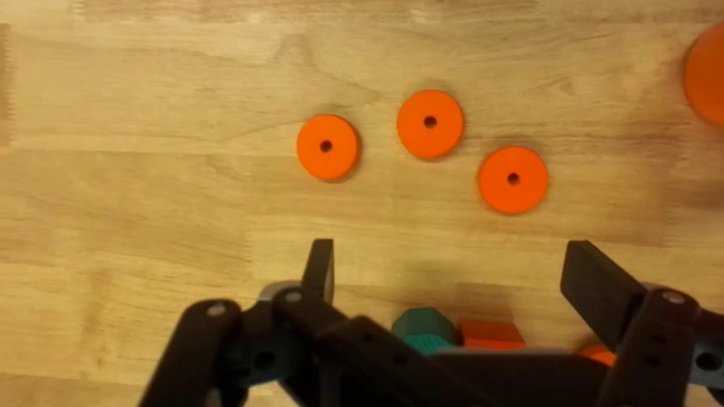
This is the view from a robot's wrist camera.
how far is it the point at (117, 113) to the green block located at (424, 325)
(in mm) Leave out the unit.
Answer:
223
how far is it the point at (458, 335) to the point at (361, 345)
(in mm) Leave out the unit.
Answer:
167
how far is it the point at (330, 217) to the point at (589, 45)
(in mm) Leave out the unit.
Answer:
172
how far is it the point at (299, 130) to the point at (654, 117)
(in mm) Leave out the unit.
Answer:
197
